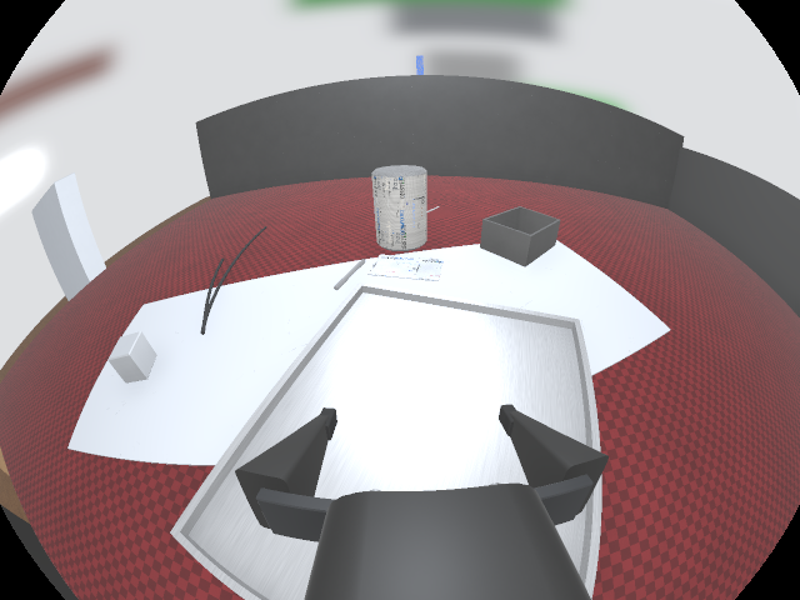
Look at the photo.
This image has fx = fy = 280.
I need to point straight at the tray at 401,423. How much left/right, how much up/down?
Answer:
Translate 0.9 cm to the left and 2.4 cm down.
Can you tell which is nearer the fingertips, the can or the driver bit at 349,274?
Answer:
It would be the driver bit.
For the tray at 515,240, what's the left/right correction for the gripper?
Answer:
That's 13.8 cm to the right.
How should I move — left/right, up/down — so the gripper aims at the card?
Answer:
Go 0.2 cm to the left and 6.6 cm up.
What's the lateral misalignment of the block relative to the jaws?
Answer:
26.6 cm to the left, approximately.
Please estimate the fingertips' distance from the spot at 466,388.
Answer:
Close to 6.5 cm.
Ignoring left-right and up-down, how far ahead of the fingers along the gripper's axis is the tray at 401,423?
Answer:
2.8 cm or so.
